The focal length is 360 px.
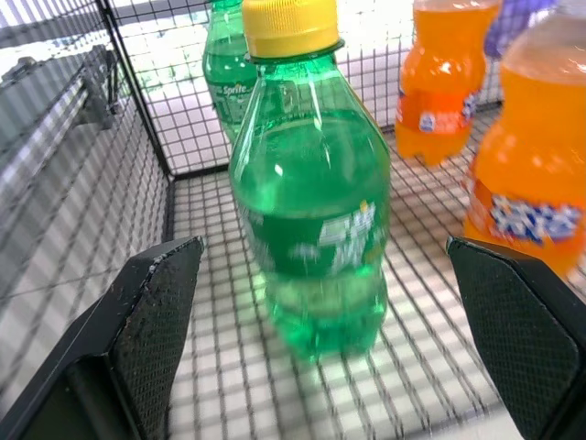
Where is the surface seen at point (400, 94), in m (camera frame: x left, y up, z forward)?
(-0.086, 0.102, 0.287)

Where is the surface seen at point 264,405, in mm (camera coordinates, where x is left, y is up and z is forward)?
(14, -88, 171)

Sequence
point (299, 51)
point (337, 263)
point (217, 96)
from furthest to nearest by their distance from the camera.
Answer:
point (217, 96) > point (337, 263) > point (299, 51)

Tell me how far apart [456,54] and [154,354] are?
0.910 ft

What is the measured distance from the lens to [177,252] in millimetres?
86

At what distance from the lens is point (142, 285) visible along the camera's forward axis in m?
0.068

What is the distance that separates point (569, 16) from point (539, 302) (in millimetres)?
138

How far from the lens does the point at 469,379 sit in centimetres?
16.7

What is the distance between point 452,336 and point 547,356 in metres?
0.133

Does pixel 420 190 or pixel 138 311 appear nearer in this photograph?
pixel 138 311

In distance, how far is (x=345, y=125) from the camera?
0.118 meters

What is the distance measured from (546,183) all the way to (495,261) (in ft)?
0.346

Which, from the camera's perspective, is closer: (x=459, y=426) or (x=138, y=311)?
(x=138, y=311)

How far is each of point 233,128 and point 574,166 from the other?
7.47 inches

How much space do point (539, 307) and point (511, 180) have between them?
0.118 metres

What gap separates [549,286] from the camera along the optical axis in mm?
68

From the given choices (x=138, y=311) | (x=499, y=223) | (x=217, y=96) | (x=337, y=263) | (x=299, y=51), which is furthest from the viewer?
(x=217, y=96)

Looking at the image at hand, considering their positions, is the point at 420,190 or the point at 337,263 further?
the point at 420,190

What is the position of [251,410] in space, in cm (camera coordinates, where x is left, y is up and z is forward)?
(2.0, -8.9, 17.0)

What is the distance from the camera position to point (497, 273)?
0.256 ft

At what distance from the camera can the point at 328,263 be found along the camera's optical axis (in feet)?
0.436

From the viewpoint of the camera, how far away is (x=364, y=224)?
0.422 feet

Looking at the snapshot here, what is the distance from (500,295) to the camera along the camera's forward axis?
77 mm
